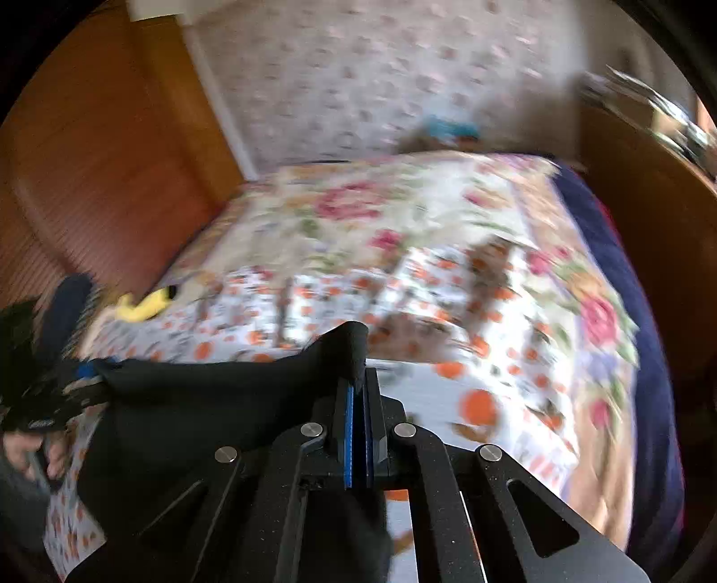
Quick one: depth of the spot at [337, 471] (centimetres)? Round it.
7

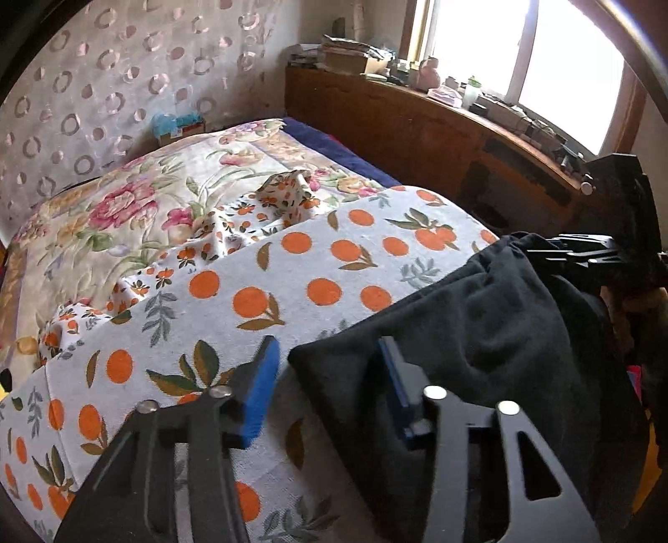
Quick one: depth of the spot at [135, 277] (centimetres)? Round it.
42

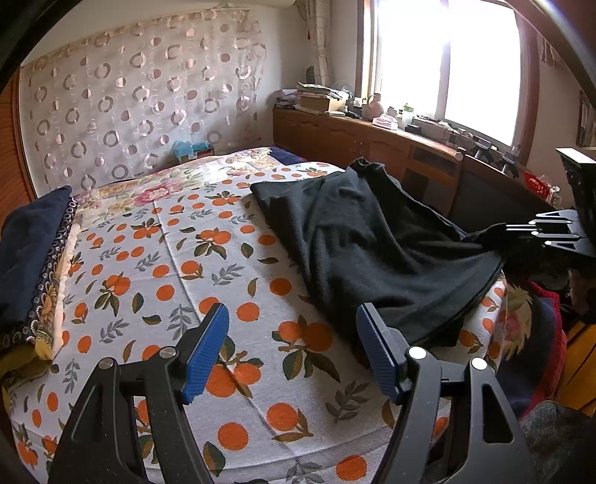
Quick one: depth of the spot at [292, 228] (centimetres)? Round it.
26

